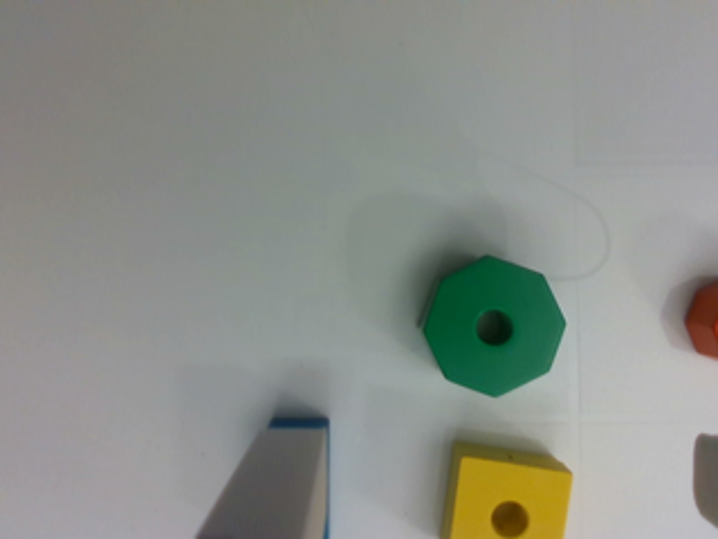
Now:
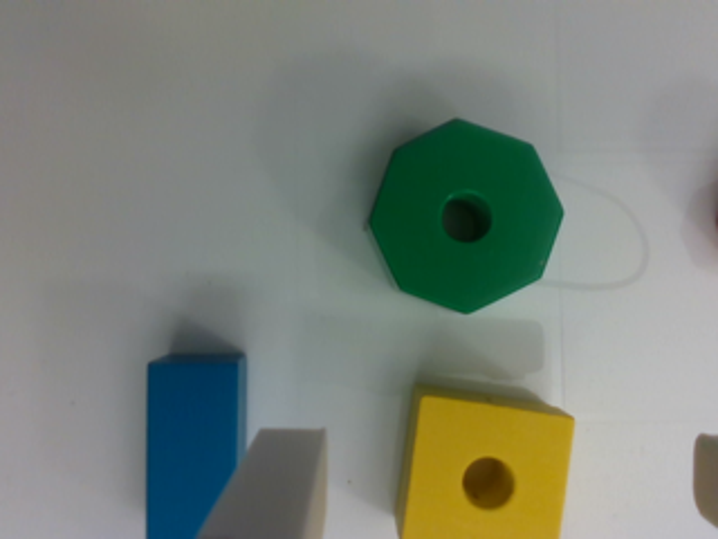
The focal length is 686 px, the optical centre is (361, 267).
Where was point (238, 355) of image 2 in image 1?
[324, 420]
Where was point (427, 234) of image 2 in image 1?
[466, 339]
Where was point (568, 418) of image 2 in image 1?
[569, 473]
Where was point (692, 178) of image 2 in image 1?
[665, 288]
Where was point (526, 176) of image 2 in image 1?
[538, 297]
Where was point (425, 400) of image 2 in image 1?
[464, 460]
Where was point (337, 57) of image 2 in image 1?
[397, 197]
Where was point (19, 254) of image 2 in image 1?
[163, 344]
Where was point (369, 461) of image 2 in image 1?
[420, 499]
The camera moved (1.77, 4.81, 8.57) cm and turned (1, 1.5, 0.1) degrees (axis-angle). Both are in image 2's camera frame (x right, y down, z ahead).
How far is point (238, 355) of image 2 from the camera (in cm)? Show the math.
Same point in image 1: (324, 420)
Lens distortion: small
Corrected for the turn = (324, 420) rotated by (-1, -1.5, -0.1) degrees = (306, 433)
Parallax in y = 433 - 355 = 78 px
Pixels from centre = 433 - 267 = 166 px
Depth = (focal length * move down - pixels from centre * move ahead) / parallax = (686 * 4.81 - 166 * 8.57) / 78 = (3299.66 - 1422.62) / 78 = 1877.04 / 78 = 24.1 cm
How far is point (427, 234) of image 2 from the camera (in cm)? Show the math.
Same point in image 1: (466, 339)
Lens distortion: small
Corrected for the turn = (466, 339) rotated by (-1, -1.5, -0.1) degrees = (448, 351)
Parallax in y = 351 - 234 = 117 px
Pixels from centre = 351 - 267 = 84 px
Depth = (focal length * move down - pixels from centre * move ahead) / parallax = (686 * 4.81 - 84 * 8.57) / 117 = (3299.66 - 719.88) / 117 = 2579.78 / 117 = 22.0 cm
